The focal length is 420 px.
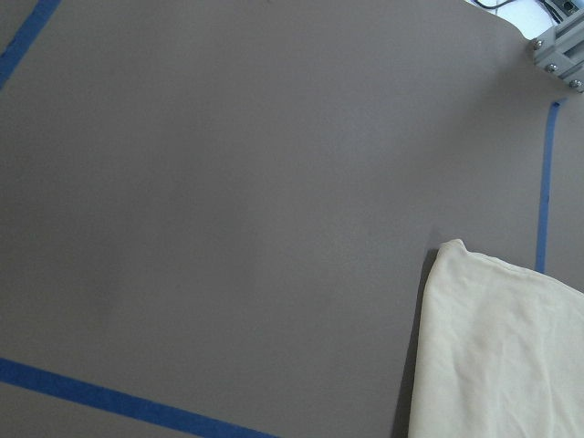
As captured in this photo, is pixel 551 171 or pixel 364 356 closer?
pixel 364 356

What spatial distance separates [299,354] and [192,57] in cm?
20.3

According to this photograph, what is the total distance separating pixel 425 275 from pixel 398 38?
0.197 metres

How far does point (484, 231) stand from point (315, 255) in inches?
5.81

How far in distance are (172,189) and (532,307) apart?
28.1 centimetres

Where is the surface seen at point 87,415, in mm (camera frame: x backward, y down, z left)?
(-209, 96, 102)

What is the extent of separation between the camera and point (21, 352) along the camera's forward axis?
20.6 centimetres

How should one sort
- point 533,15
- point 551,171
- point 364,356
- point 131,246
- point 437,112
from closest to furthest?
point 131,246, point 364,356, point 437,112, point 551,171, point 533,15

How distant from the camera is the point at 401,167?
12.58 inches

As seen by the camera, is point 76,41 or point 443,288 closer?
point 76,41

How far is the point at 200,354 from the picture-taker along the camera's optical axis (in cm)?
23.5

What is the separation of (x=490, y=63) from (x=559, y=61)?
0.070m

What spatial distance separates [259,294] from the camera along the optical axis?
0.839ft

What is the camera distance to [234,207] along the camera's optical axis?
26.5 centimetres

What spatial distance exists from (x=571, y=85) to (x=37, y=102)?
45.7 centimetres

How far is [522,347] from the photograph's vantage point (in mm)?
314

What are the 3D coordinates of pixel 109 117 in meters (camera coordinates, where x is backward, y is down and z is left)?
(-0.252, -0.062, 0.109)

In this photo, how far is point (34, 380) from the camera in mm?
205

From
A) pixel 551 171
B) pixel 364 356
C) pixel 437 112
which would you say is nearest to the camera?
pixel 364 356

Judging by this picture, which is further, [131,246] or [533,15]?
[533,15]

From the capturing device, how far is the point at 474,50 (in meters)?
0.383

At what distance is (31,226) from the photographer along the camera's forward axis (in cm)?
22.2

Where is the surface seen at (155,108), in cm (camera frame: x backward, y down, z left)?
(-26.3, -7.0, 8.5)
